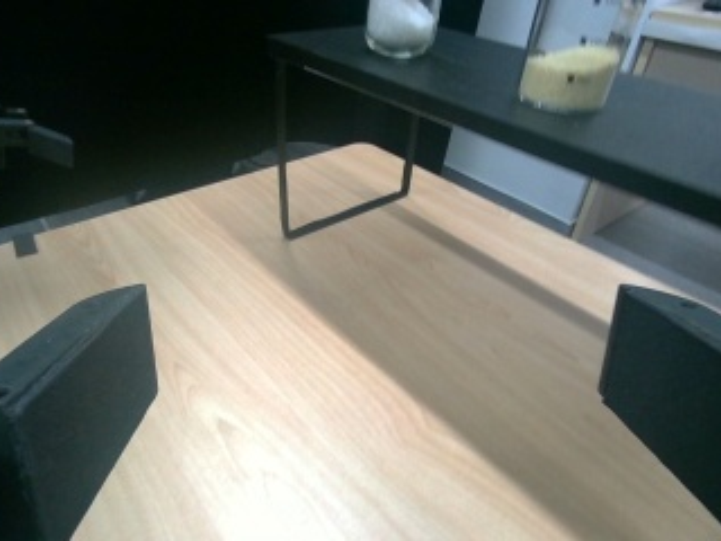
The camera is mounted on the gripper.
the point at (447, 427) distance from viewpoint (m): 0.381
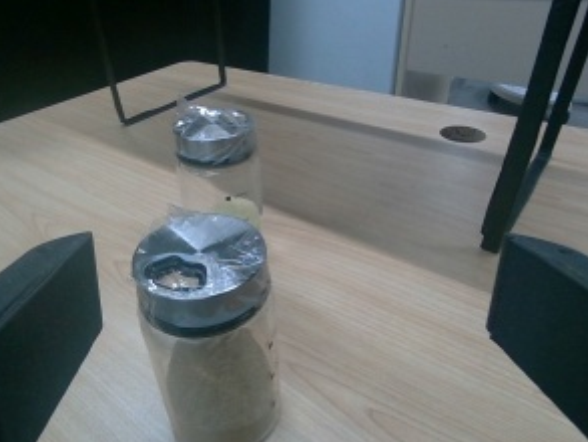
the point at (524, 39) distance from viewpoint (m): 1.454
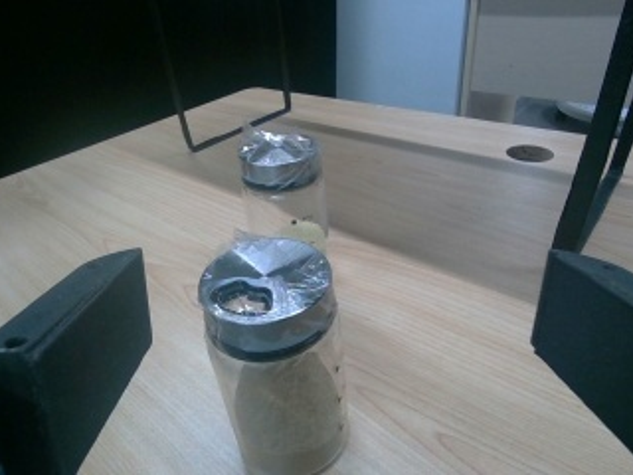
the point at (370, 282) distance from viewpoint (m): 0.355
